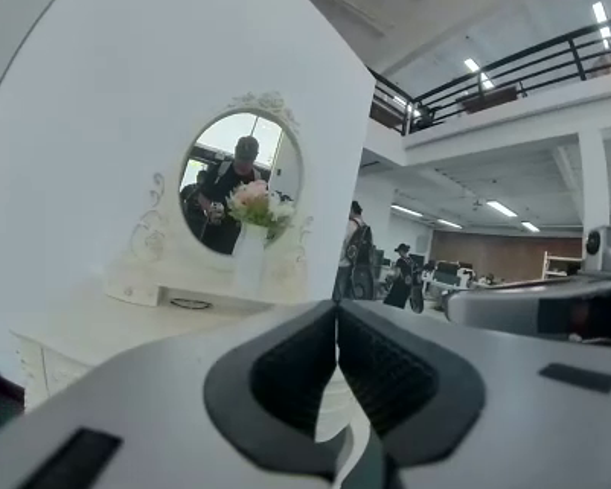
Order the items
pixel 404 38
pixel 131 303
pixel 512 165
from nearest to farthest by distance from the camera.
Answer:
pixel 131 303 → pixel 512 165 → pixel 404 38

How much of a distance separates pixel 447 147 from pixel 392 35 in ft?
10.89

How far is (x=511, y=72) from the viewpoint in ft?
5.20

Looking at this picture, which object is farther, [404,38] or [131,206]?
[404,38]

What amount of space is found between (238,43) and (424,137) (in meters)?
2.67

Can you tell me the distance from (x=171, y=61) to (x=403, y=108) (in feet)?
11.53

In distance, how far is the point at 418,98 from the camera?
9.197 feet

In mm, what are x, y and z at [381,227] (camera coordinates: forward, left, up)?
(4372, -1493, 299)

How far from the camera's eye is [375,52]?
3.77m

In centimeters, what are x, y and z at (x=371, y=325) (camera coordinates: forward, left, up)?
(8.9, -2.5, -3.2)

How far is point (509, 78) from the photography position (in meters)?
1.70

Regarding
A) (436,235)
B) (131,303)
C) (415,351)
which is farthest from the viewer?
(436,235)

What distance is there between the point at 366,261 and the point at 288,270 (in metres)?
2.04

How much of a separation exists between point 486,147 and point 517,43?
3336mm

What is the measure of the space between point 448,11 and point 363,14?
170.6 centimetres

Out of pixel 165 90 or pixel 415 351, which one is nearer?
pixel 415 351

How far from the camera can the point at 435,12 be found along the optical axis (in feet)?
7.57

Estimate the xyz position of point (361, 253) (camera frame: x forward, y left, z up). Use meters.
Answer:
(2.754, -0.675, -0.123)

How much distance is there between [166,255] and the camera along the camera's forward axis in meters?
0.75

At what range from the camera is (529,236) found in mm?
4037

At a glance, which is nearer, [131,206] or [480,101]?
[131,206]

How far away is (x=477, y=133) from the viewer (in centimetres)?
184.2

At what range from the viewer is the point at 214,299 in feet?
2.59
